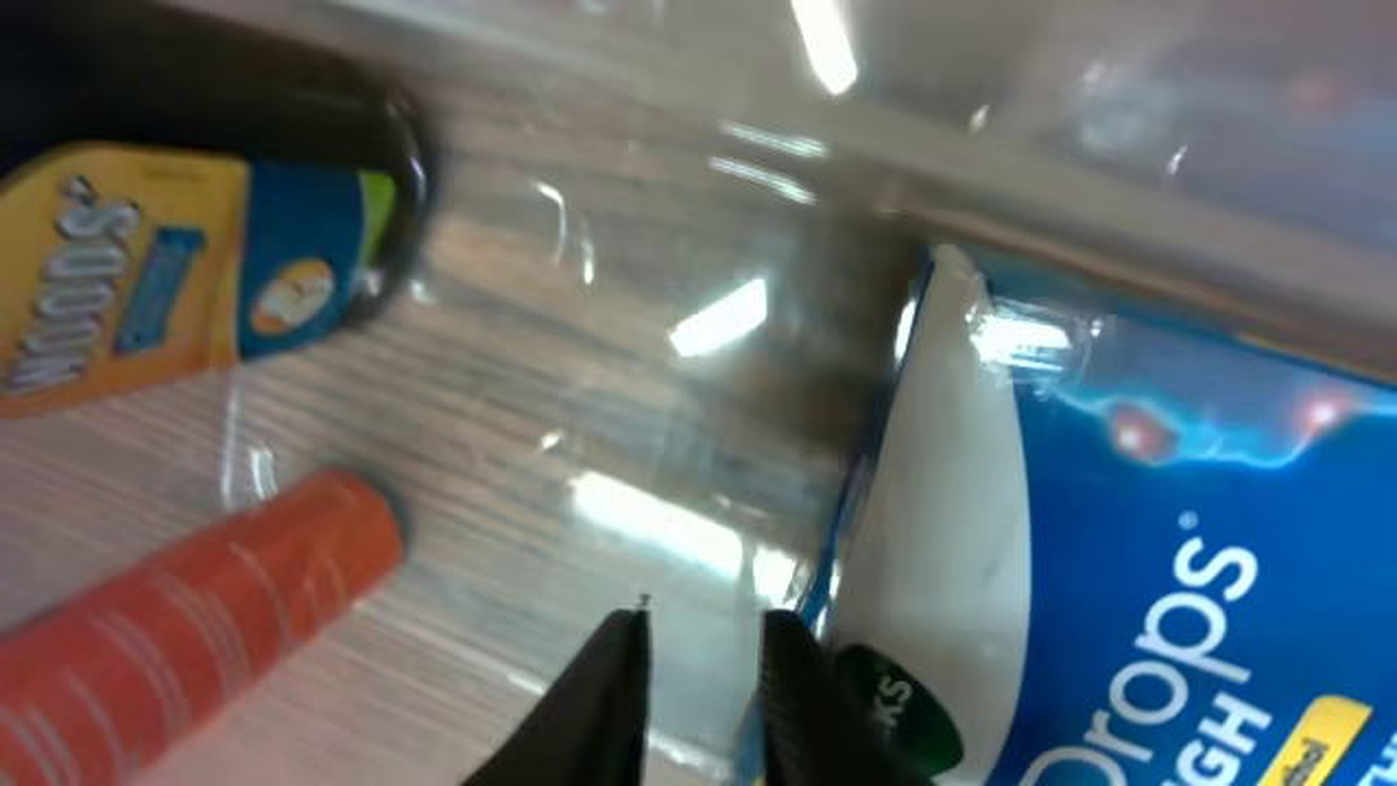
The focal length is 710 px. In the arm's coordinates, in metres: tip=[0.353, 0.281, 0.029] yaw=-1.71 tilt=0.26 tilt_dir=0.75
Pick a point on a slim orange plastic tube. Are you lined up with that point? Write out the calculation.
Slim orange plastic tube: at (127, 664)
Where the gripper would land: (734, 526)
Error right in the picture ≈ -0.071 m
Error up in the picture ≈ -0.002 m
Picture right, in the arm's axes = (cos(yaw), sin(yaw)) = (cos(-1.71), sin(-1.71)) = (-0.139, -0.990)
Picture up, in the arm's axes = (-sin(yaw), cos(yaw)) = (0.990, -0.139)
Move = error right · picture right + error up · picture up = -0.071 · (-0.139, -0.990) + (-0.002) · (0.990, -0.139) = (0.008, 0.071) m
Target = tip + move = (0.353, 0.281) + (0.008, 0.071) = (0.361, 0.352) m
Distance to move = √(0.008² + 0.071²) = 0.071 m
Lined up (within 0.02 m)? 0.071 ≥ 0.02, so no
